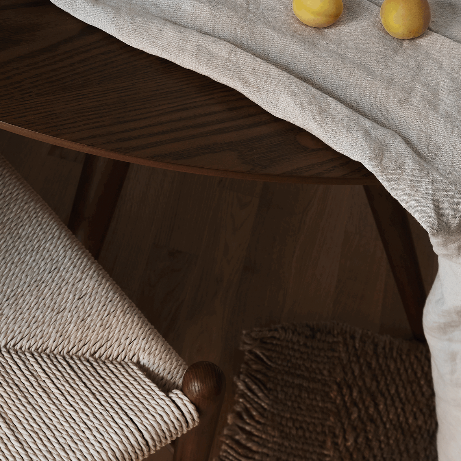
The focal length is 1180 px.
The segment joining the spot at pixel x=264, y=341 and the table leg located at x=400, y=253 has a length of 0.27 m.
The range from the camera to the table leg located at x=400, y=253 is 1.50 m.
The spot at pixel x=87, y=373 has a depth from the camera of 1.13 m.
The spot at pixel x=365, y=358 appears at a camera distance of 1.65 m.
Straight-line distance, the spot at pixel x=87, y=373 to the spot at pixel x=365, y=358: 0.65 m.
